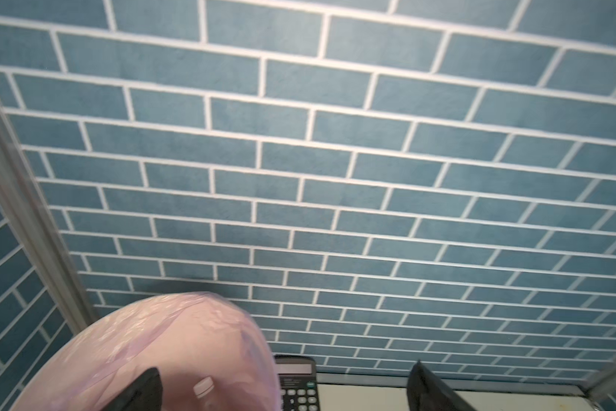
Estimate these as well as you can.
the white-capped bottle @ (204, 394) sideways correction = 13.7 cm left
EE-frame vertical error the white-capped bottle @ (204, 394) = 35.6 cm down
